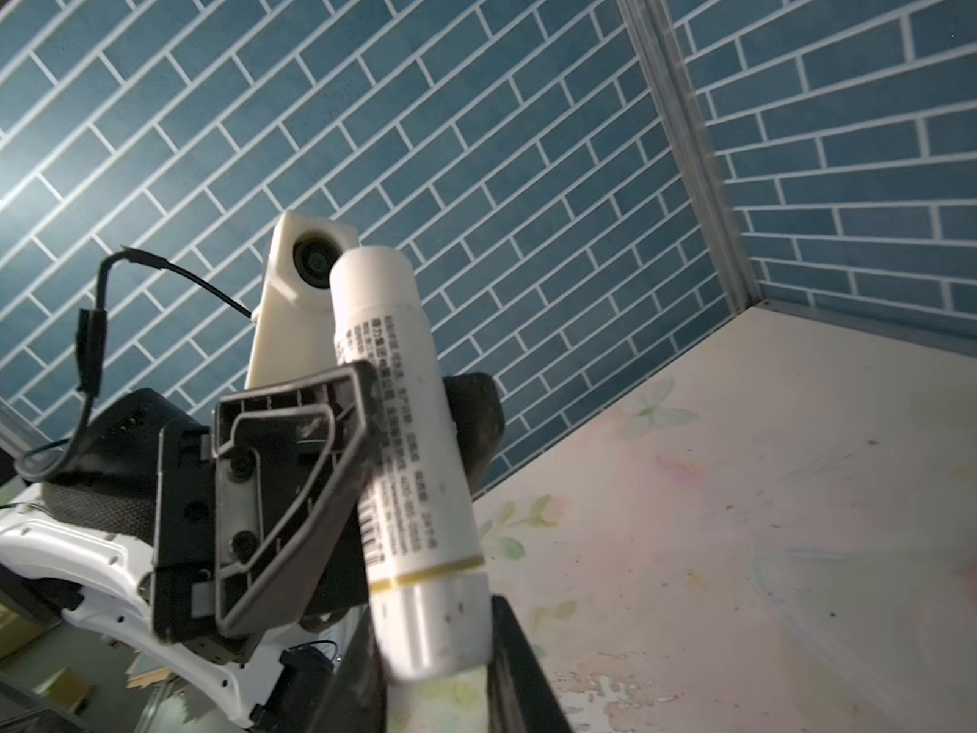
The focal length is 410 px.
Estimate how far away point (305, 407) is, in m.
0.102
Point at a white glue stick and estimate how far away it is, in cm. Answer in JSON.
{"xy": [406, 407], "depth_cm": 9.1}
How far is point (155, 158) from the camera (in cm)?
52.8
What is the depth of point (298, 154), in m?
0.547
